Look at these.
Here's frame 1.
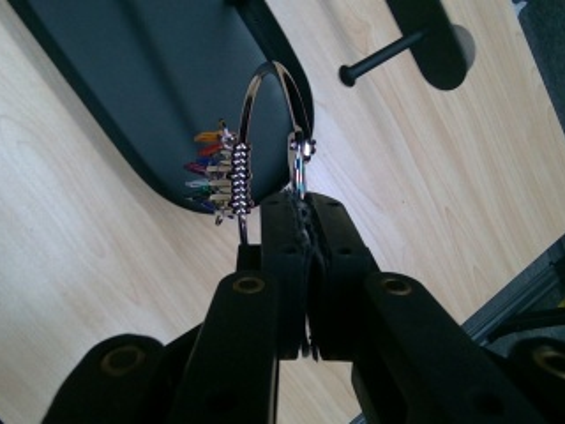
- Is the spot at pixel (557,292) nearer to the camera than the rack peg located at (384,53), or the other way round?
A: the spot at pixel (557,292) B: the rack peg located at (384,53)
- B
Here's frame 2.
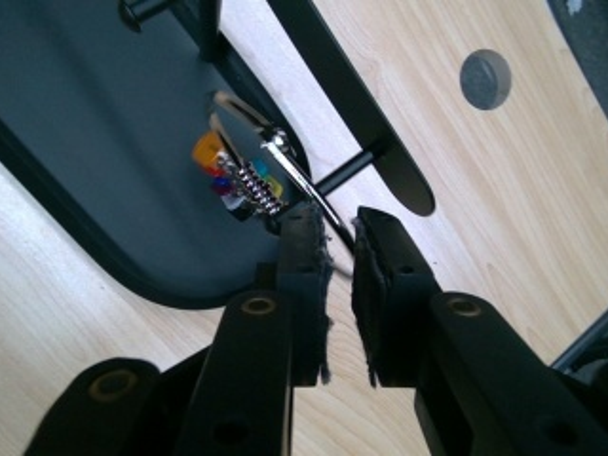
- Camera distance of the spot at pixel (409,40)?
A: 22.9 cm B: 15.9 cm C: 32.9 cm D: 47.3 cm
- C
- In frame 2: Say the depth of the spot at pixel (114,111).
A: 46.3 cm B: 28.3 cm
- B
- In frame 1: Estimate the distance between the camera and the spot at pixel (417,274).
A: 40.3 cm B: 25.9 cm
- A
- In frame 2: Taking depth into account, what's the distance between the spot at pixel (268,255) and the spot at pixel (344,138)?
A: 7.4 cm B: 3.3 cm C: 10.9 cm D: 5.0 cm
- C
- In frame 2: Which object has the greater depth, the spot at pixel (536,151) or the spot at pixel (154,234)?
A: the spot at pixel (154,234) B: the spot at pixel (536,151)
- B
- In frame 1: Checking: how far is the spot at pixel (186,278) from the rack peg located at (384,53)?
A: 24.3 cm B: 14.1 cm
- A
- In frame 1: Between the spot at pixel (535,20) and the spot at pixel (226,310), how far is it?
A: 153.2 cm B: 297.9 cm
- A
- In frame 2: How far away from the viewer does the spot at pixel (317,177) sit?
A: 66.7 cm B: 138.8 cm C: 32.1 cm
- C
